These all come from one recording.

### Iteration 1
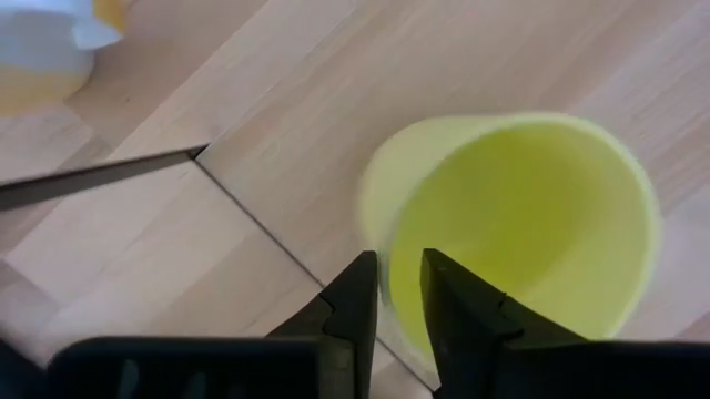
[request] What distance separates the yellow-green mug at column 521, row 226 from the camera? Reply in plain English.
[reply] The camera's distance to the yellow-green mug at column 521, row 226 comes out to 14.8 centimeters.

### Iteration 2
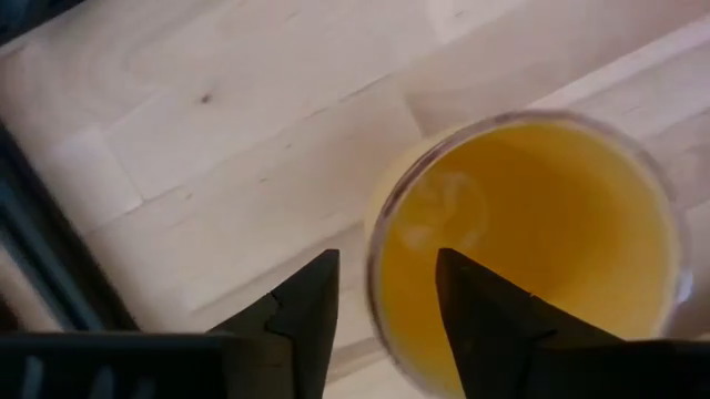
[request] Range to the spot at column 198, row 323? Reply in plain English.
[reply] The distance between the lens and the spot at column 198, row 323 is 20.3 centimeters.
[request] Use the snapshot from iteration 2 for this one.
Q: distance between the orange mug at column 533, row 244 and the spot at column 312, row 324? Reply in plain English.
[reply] A straight line from the orange mug at column 533, row 244 to the spot at column 312, row 324 would be 13.3 centimeters long.
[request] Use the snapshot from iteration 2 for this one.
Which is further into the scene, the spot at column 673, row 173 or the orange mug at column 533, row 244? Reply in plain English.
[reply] Comparing the orange mug at column 533, row 244 and the spot at column 673, row 173, the more distant object is the spot at column 673, row 173.
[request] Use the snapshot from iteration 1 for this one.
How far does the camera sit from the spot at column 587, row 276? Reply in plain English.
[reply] Seen from the camera, the spot at column 587, row 276 lies at a depth of 12.4 centimeters.
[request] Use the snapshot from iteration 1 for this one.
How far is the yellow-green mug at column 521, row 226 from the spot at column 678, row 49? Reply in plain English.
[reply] Taking depth into account, the yellow-green mug at column 521, row 226 and the spot at column 678, row 49 are 18.7 centimeters apart.
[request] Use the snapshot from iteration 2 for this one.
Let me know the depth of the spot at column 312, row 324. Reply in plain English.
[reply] The spot at column 312, row 324 sits 6.2 centimeters from the camera.
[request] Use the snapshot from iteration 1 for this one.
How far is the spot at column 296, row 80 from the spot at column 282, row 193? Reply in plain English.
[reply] The spot at column 282, row 193 lies at a distance from the spot at column 296, row 80 of about 7.1 centimeters.
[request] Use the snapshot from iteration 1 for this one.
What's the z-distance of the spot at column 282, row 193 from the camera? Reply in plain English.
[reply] The scene depth at the spot at column 282, row 193 is 23.5 centimeters.
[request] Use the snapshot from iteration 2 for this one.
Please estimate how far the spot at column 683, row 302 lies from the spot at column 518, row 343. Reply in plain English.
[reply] The estimated distance from the spot at column 518, row 343 to the spot at column 683, row 302 is 22.3 centimeters.
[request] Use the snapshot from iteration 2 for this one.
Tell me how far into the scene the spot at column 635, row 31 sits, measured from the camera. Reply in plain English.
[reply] The z-distance from the camera to the spot at column 635, row 31 is 18.5 centimeters.
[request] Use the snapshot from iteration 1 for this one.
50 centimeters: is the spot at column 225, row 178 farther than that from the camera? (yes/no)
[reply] No.
